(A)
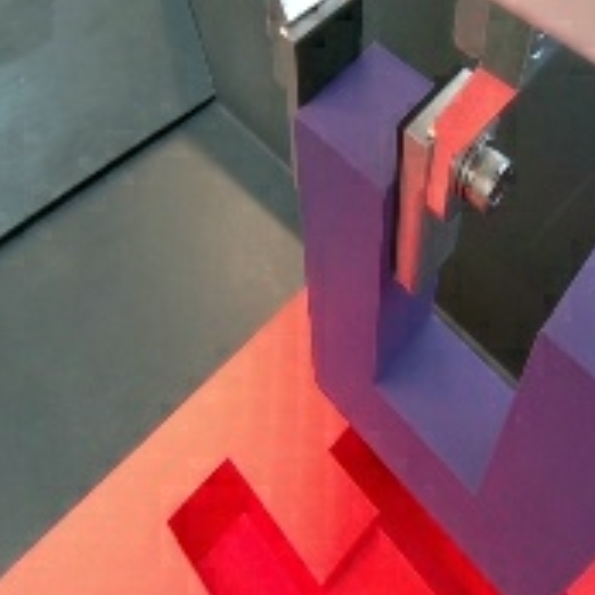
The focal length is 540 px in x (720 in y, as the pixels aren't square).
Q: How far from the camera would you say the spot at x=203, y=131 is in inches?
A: 18 inches.
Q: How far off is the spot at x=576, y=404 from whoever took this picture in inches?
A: 4 inches.
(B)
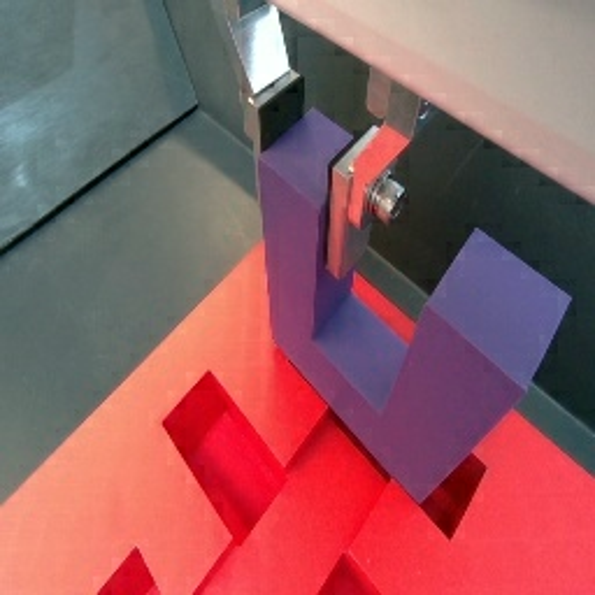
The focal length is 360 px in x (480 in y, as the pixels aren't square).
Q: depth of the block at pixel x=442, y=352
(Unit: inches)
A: 4 inches.
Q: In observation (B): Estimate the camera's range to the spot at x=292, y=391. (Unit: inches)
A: 8 inches.
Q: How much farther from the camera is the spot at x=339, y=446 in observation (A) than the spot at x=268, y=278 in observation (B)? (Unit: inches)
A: 3 inches.
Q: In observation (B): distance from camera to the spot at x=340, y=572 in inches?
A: 7 inches.
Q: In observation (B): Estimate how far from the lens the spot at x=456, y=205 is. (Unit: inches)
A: 10 inches.
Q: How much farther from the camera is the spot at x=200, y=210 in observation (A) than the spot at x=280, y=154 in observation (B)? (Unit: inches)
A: 11 inches.
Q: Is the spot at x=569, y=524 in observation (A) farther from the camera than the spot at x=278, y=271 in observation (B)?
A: No.
